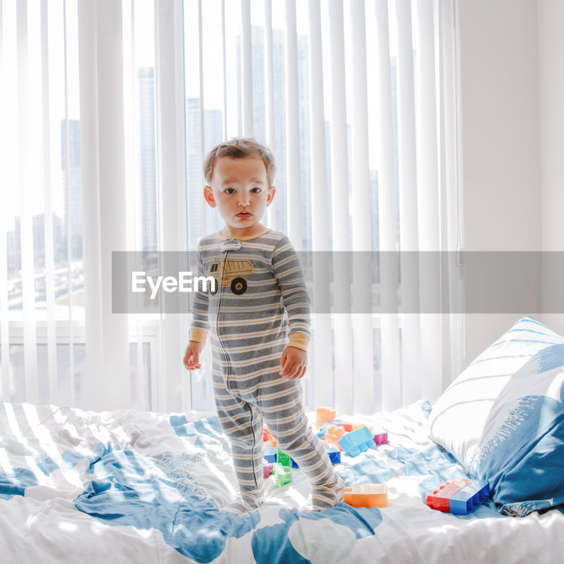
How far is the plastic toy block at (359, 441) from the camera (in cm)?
158.0
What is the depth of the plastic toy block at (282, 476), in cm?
141.9
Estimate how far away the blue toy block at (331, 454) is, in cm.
147.9
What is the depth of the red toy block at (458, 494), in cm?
117.1
